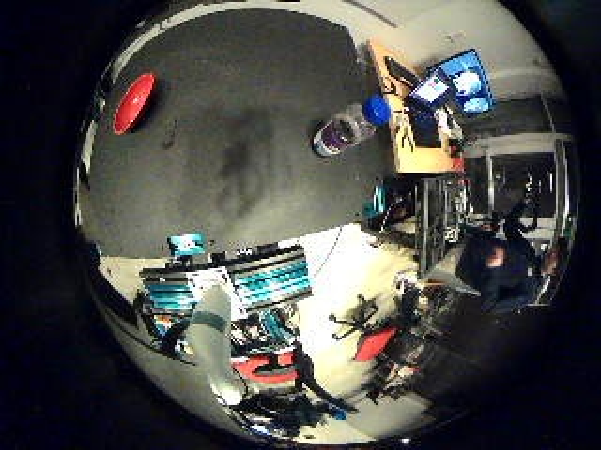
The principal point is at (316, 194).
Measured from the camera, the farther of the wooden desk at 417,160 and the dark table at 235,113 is the wooden desk.
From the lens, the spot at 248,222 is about 28.3 centimetres away.
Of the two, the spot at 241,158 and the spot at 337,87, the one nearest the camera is the spot at 241,158.
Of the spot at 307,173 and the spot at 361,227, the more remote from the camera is the spot at 361,227.
